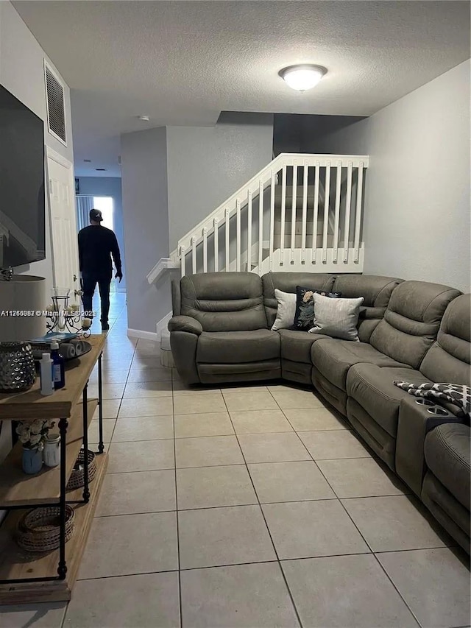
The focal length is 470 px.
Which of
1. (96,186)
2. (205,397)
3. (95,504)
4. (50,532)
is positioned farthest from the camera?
(96,186)

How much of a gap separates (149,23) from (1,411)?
222cm

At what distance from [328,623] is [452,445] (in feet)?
2.79

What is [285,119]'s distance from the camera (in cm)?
653

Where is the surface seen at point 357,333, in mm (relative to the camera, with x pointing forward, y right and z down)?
(3934, 1023, 161)

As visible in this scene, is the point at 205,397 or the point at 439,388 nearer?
the point at 439,388

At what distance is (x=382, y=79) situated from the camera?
3557mm

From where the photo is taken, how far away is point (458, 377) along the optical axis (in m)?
2.62

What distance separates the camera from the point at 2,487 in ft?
5.78

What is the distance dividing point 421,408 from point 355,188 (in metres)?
3.32

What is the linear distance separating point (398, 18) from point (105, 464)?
9.56 ft

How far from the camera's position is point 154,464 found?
8.75 feet

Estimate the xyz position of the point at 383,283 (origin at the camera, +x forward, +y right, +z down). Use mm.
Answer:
(3939, 1248, -254)

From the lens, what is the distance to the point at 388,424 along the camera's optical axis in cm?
246

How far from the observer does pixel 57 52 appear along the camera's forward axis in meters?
2.99

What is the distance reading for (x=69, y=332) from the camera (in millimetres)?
2453

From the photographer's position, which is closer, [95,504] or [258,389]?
[95,504]

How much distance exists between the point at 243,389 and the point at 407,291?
1.53 meters

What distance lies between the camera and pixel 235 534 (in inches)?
81.5

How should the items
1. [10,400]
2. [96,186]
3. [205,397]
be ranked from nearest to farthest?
[10,400]
[205,397]
[96,186]

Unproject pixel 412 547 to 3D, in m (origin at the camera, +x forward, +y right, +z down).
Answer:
(1.99, 0.75, 0.99)

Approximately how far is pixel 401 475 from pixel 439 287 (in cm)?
141

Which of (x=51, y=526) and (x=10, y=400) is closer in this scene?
(x=10, y=400)
